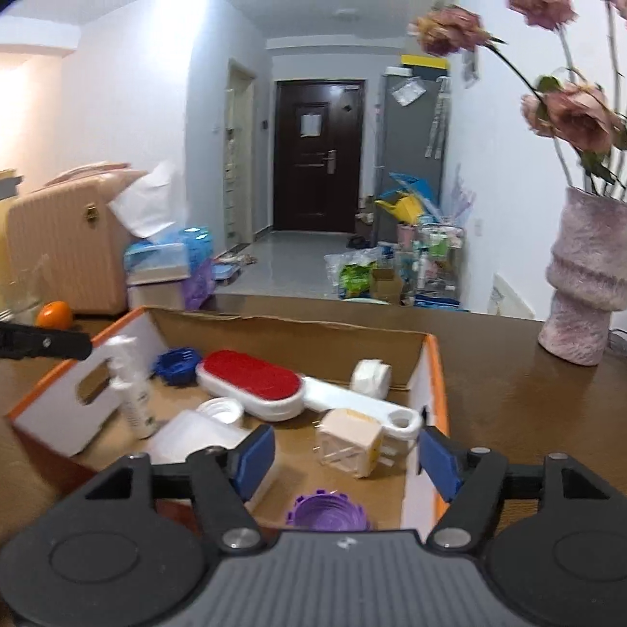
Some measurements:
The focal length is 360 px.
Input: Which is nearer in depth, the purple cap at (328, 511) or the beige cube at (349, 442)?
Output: the purple cap
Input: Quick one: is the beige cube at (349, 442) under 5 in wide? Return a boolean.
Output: true
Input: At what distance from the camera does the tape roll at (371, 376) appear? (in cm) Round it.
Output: 32 cm
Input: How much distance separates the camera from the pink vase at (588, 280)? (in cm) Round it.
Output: 38 cm
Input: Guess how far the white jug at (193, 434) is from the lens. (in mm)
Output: 238 mm
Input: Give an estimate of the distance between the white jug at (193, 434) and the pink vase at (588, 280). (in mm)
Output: 466 mm
